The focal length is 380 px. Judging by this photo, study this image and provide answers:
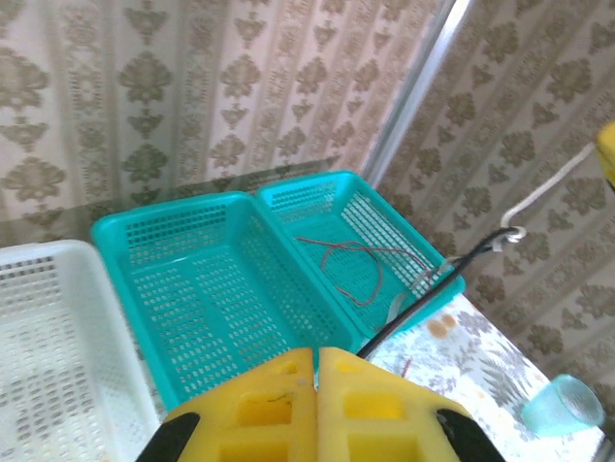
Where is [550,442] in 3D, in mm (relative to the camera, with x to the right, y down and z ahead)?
(404, 351, 619)

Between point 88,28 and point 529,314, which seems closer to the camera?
point 88,28

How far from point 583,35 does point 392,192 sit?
0.487 m

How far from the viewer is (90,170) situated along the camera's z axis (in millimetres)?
527

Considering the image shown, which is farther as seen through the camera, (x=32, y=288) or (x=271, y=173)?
(x=271, y=173)

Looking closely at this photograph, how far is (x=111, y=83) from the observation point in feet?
1.522

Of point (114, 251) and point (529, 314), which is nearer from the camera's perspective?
point (114, 251)

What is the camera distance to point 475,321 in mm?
767

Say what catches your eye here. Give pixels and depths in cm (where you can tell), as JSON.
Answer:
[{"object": "teal cup", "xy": [564, 405], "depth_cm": 55.9}, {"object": "red cable", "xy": [379, 278]}]

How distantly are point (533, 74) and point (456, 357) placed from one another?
1.723 feet

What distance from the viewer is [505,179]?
73.9 centimetres

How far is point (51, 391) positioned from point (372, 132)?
2.510 ft

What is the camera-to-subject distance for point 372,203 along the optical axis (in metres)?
0.799

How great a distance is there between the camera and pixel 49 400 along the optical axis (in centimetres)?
45.4

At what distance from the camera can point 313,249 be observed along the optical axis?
77.2 centimetres

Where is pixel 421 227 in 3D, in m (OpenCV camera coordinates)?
(0.280, -0.008, 0.927)

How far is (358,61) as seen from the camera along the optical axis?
69.7 centimetres

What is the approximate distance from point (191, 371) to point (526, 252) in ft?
2.149
